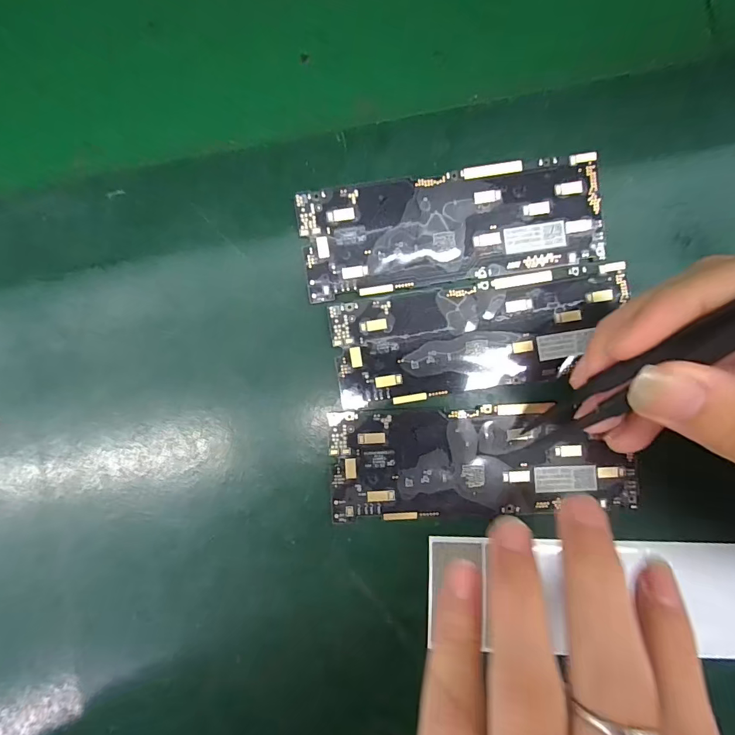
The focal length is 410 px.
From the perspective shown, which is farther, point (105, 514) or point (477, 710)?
point (105, 514)

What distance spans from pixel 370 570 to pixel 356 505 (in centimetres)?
2.7

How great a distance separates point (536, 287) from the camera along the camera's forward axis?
0.563ft

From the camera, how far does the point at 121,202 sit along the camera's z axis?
0.567 feet

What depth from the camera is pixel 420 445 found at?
0.169 metres

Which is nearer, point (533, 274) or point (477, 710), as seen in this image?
point (477, 710)

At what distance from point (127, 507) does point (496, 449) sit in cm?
15.8

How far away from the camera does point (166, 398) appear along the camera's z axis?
0.179 meters

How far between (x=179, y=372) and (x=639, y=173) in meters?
0.214

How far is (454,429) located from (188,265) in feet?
0.435

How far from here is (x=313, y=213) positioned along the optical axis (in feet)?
0.554

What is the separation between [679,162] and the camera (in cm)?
17.2

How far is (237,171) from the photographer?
17.1 cm

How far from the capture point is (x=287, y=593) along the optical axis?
17.2 centimetres

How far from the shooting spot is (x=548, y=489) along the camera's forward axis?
168mm

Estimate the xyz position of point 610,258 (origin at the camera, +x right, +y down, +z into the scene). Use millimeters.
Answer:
(102, -46, 172)

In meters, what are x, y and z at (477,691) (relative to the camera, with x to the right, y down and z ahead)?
(0.030, 0.089, 0.112)

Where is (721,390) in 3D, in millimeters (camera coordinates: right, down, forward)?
(96, 6, 111)

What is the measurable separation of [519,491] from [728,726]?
0.620ft

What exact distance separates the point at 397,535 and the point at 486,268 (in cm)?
11.7
